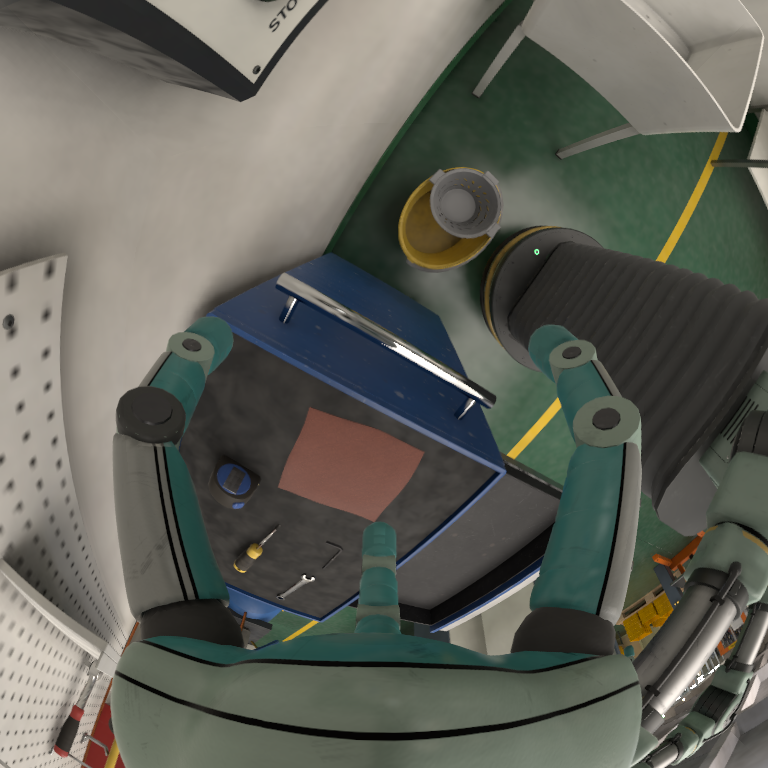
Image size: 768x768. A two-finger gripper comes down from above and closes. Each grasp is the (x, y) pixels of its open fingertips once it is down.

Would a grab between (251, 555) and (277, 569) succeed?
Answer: No

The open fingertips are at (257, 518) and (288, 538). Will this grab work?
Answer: No

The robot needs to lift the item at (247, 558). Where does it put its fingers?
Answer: [[239, 540], [270, 556]]

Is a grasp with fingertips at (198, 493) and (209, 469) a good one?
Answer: No

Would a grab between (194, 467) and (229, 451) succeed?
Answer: No

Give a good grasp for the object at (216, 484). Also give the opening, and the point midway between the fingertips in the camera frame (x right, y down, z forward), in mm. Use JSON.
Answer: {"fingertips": [[209, 469], [254, 497]], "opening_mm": 80, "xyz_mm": [-226, 148, 443]}

